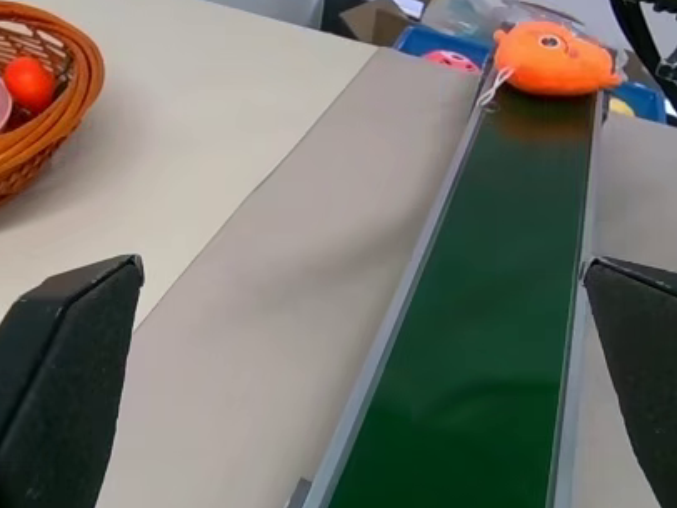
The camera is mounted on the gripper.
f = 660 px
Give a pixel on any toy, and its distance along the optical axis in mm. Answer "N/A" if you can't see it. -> [549, 59], 501 millimeters
